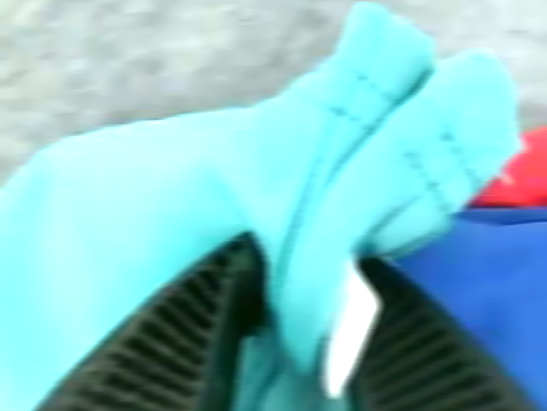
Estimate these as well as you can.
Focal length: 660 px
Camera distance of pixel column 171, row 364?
Roughly 9.7 centimetres from the viewpoint.

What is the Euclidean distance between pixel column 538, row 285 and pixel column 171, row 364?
14.0 centimetres or so.

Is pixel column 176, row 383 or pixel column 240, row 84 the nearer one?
That's pixel column 176, row 383.

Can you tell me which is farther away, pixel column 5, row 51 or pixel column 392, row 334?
That would be pixel column 5, row 51.

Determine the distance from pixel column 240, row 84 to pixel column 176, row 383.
Close to 17.4 centimetres.

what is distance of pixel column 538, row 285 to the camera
Approximately 20.0 centimetres.

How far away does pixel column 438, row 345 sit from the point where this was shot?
Around 10.1 centimetres.

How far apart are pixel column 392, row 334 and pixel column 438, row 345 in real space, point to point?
Looks like 0.8 centimetres.

